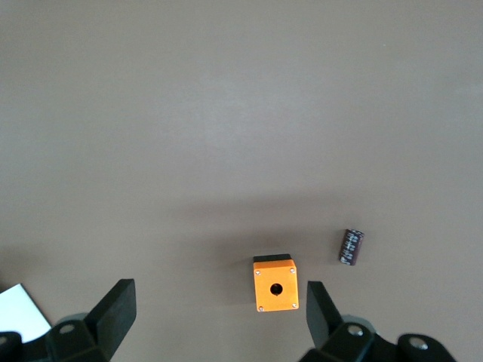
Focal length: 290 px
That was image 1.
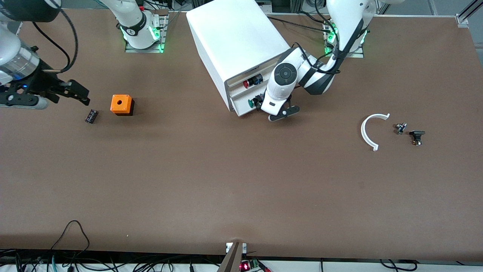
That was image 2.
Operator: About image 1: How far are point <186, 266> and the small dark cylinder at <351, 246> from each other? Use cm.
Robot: 31.0
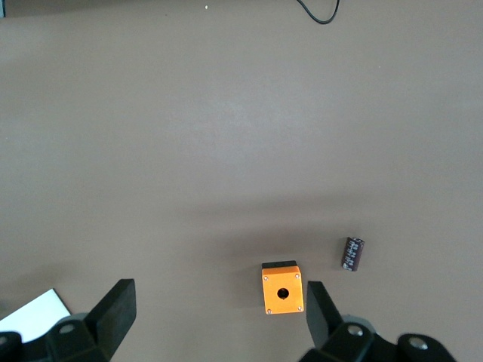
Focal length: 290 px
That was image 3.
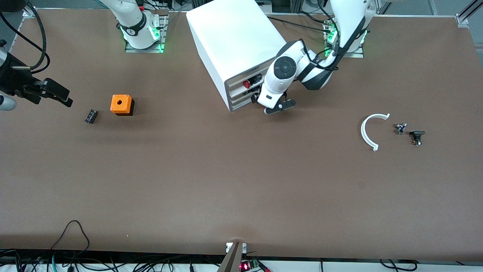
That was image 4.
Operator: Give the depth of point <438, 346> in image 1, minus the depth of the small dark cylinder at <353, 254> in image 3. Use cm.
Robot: -47.4
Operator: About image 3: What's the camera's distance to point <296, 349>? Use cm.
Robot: 62.1
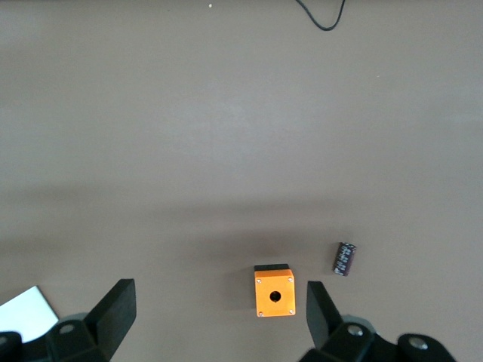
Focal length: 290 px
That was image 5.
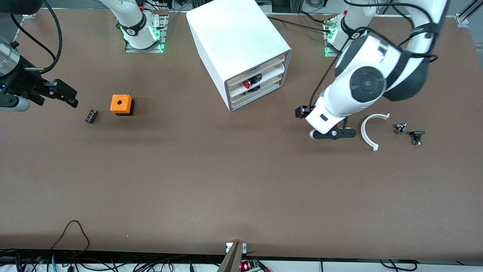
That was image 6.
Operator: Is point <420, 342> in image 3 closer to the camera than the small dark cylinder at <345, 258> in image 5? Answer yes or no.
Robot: Yes
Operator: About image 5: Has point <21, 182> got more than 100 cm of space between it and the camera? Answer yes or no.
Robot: No
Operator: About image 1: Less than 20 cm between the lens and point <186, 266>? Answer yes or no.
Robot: No
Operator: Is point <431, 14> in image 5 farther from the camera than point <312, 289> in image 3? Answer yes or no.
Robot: Yes
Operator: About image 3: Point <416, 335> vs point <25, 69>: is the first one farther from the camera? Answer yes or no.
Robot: No
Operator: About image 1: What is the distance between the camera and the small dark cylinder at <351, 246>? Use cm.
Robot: 52.9
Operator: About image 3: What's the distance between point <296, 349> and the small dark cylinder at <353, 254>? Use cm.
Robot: 24.4
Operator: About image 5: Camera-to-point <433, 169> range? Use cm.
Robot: 58.5
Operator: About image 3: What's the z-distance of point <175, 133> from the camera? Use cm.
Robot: 58.6
